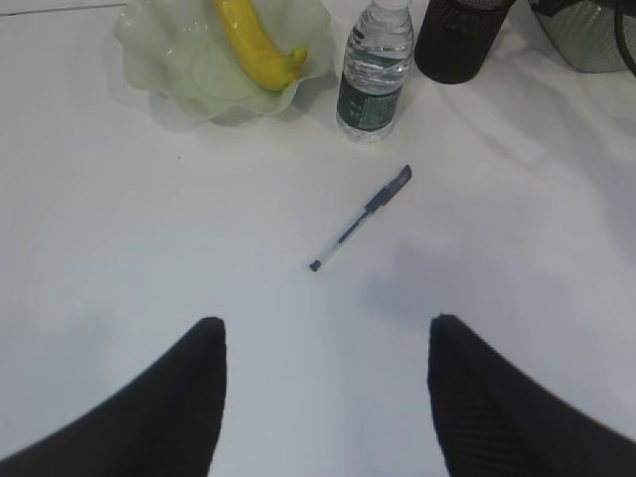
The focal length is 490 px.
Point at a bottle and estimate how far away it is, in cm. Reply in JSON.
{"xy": [379, 55], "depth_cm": 41.4}
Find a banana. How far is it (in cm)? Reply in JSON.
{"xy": [274, 70], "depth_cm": 49.0}
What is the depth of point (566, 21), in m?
0.56
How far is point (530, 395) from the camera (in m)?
0.08
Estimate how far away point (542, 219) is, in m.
0.49
